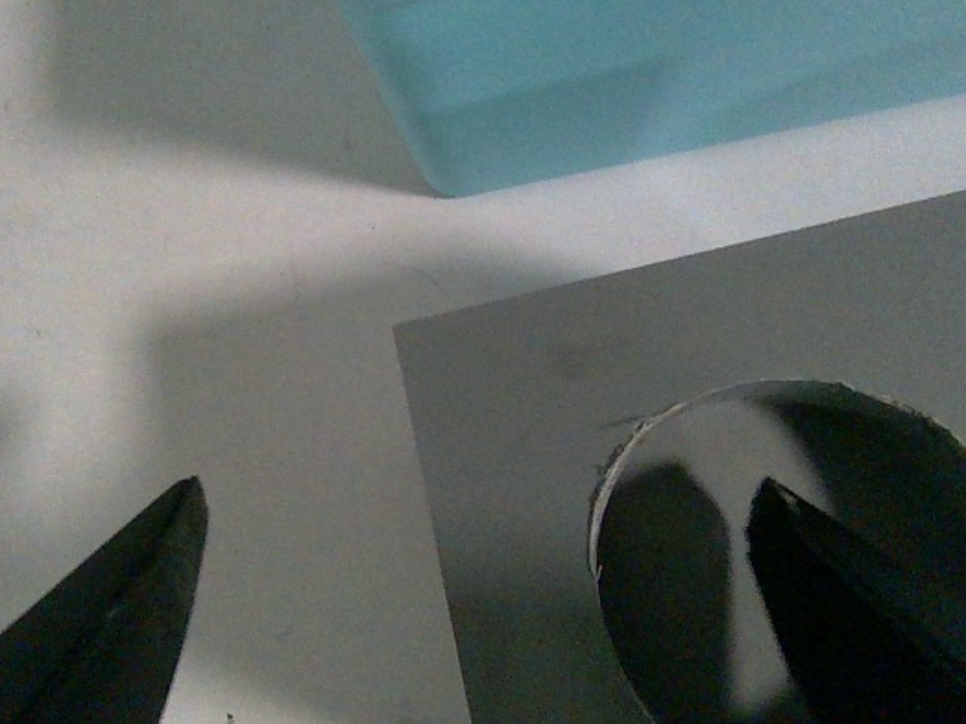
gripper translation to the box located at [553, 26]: 2 cm to the right, 5 cm up and 6 cm forward
